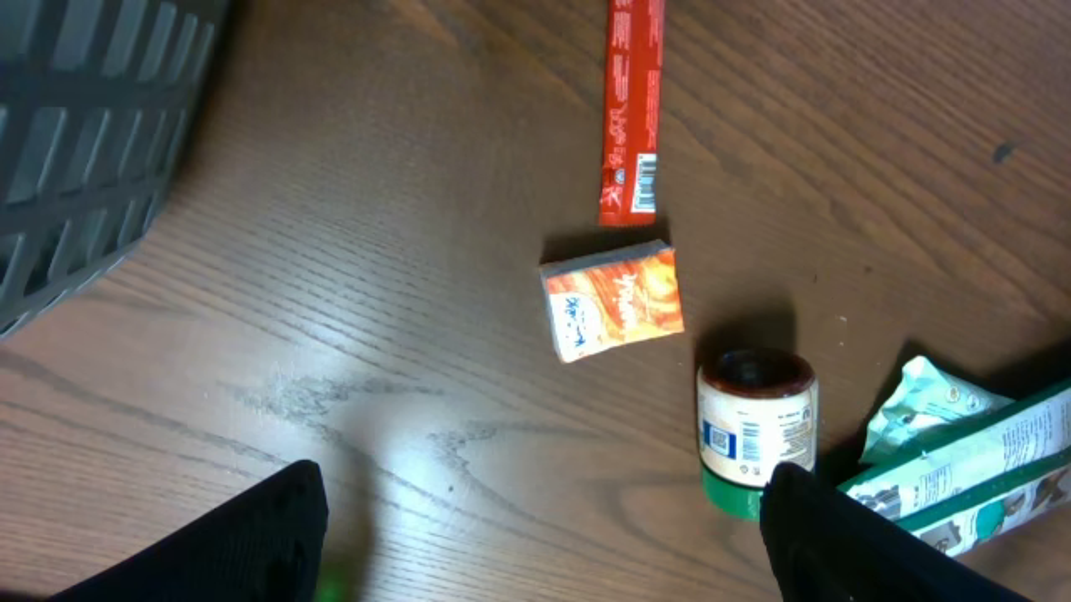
If you swept your eyes up from the bottom edge of the picture, which of the orange packet at column 611, row 291 or the green lid would you come to first?
Answer:
the green lid
After a quarter turn to the left, which edge would the green lid be closer to, the bottom or top?
Answer:
top
Bucketing x into two bins where bin 0 is the left half, which does the green lid fall in, column 1 or column 0?
Answer:
column 1
Moving your eyes upward from the bottom of the picture, which do you hit first: the orange packet at column 611, row 291 or the green lid?
Answer:
the green lid
